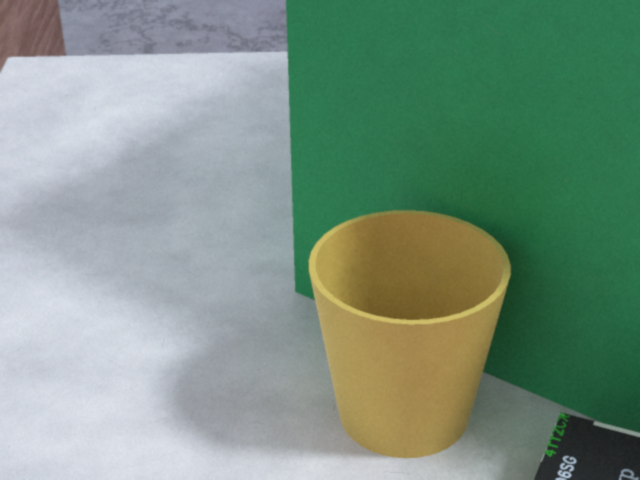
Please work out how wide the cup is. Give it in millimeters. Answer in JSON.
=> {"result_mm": 80}
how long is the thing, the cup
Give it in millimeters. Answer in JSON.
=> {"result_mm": 116}
